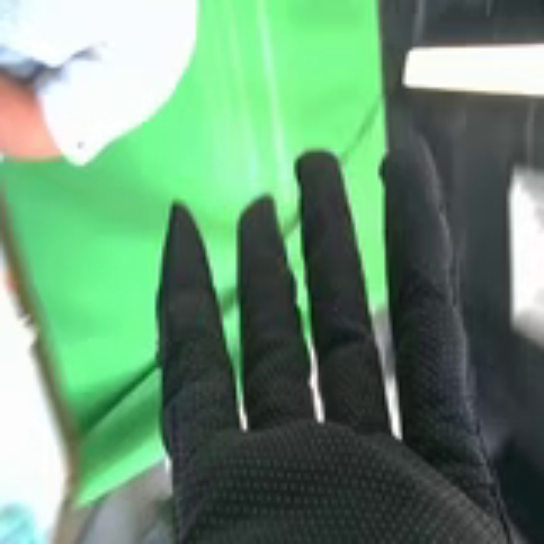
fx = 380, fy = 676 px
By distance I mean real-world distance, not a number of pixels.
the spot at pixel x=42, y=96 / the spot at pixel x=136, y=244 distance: 60.5 cm
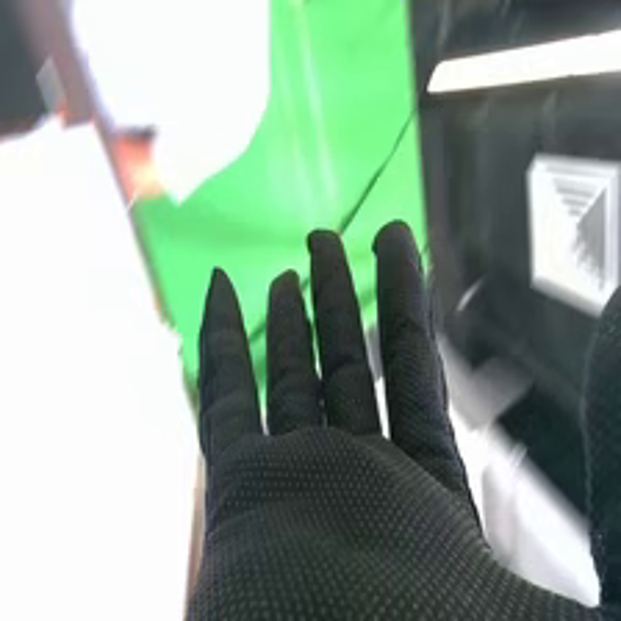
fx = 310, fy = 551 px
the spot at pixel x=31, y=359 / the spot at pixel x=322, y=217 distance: 123.8 cm
